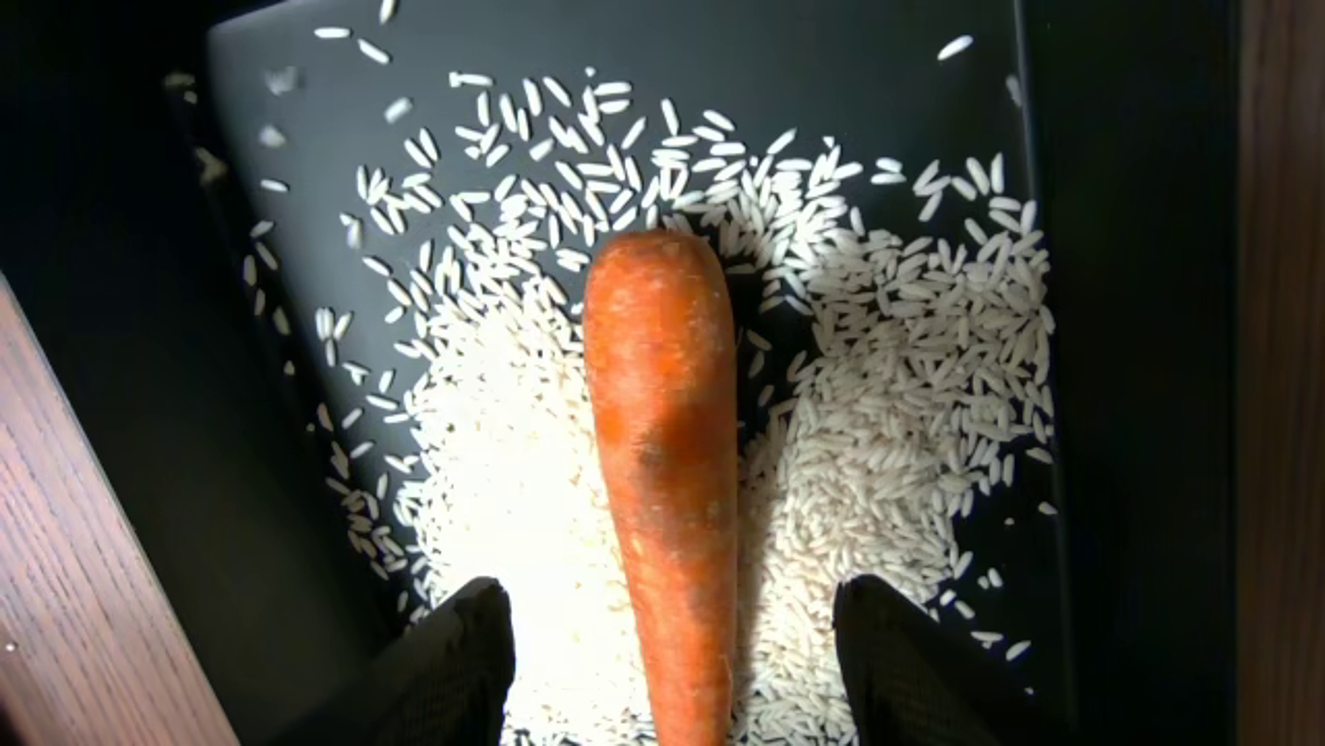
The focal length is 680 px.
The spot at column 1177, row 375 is 0.9 inches above the table.
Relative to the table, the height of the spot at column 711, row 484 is 0.8 inches.
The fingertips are 2.3 inches off the table.
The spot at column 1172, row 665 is 0.8 inches above the table.
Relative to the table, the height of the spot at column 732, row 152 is 0.0 inches.
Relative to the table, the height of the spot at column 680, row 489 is 1.0 inches.
